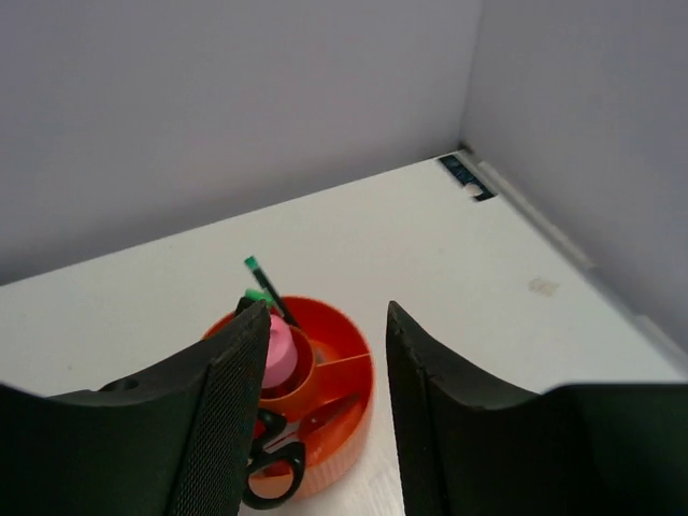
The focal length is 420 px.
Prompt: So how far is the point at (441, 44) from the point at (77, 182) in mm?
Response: 496

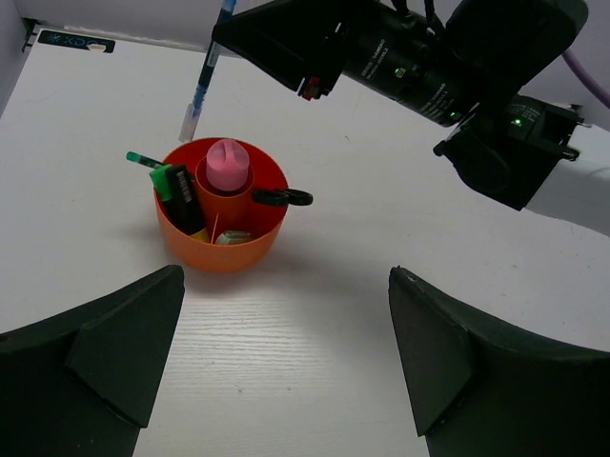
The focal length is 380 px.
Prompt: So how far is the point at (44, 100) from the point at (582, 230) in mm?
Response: 906

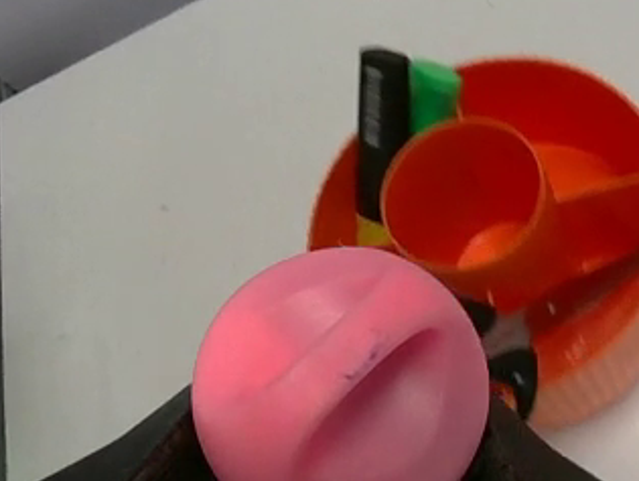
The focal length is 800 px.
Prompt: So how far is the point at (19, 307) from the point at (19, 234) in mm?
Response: 57

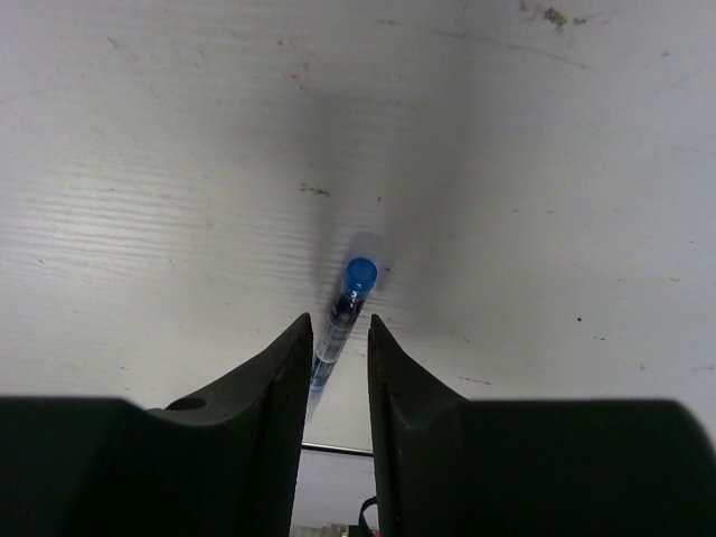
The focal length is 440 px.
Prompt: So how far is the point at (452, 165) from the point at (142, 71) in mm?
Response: 69

